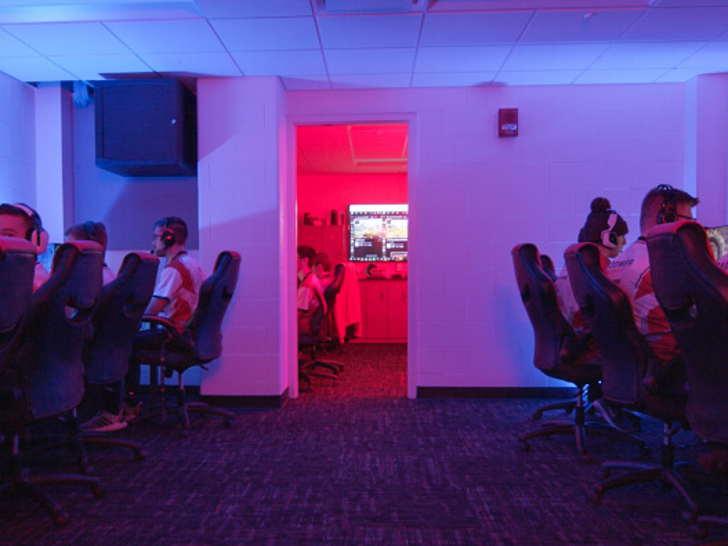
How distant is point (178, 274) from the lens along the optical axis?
3.93 metres

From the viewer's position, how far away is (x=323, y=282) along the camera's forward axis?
7.11 m

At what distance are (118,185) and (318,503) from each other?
3699 millimetres

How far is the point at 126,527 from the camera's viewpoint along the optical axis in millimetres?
2319

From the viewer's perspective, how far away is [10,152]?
496 centimetres

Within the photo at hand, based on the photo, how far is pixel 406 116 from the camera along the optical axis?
4.97 metres

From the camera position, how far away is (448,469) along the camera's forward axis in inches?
116

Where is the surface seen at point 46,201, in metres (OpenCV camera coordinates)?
(-2.63, -0.59, 5.22)

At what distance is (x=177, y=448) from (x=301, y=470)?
2.93 ft

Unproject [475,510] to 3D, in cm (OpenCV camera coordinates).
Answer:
(47, 99, 238)

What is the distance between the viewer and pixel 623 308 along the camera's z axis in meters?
2.28

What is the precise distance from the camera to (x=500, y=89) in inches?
192

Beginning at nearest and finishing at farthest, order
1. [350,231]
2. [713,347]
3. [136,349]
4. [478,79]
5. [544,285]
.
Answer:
[713,347] < [544,285] < [136,349] < [478,79] < [350,231]

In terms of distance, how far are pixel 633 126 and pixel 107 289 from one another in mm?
4124

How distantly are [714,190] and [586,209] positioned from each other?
1.00 metres

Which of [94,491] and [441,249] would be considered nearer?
[94,491]

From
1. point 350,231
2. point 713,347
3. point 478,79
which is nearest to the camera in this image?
point 713,347

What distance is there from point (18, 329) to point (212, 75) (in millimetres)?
3352

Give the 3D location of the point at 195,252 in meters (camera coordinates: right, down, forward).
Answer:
(-1.38, -0.16, 5.05)

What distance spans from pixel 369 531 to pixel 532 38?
128 inches

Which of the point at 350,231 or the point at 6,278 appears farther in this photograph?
the point at 350,231

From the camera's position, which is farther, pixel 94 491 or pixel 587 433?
pixel 587 433

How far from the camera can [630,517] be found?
7.38 feet
